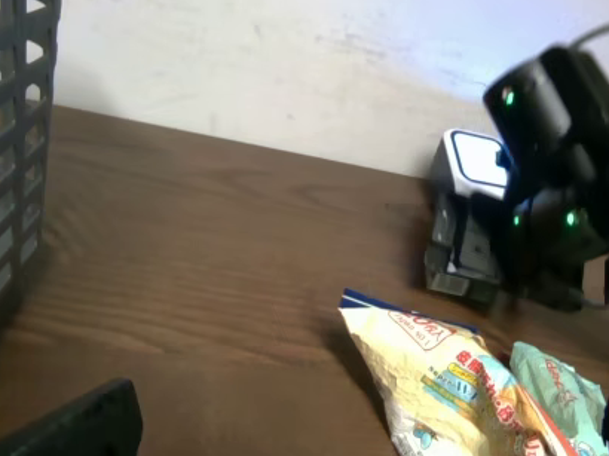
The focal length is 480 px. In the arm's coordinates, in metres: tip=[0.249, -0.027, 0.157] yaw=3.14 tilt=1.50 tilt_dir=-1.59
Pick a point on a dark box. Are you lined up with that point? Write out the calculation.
Dark box: at (459, 257)
Where the gripper would land if it went straight down: below the picture
Offset right in the picture ≈ 0.100 m
Offset up in the picture ≈ 0.240 m
Picture right, in the arm's axes = (cos(yaw), sin(yaw)) = (cos(3.14), sin(3.14)) = (-1.000, 0.002)
Picture up, in the arm's axes = (-sin(yaw), cos(yaw)) = (-0.002, -1.000)
Move = offset right × picture right + offset up × picture up = 0.100 × (-1.000, 0.002) + 0.240 × (-0.002, -1.000) = (-0.100, -0.240) m
Goal = tip + move = (0.249, -0.027) + (-0.100, -0.240) = (0.149, -0.267) m
Distance to move = √((-0.100)² + (-0.240)²) = 0.260 m
Lined up (within 0.02 m)? 0.260 ≥ 0.02, so no
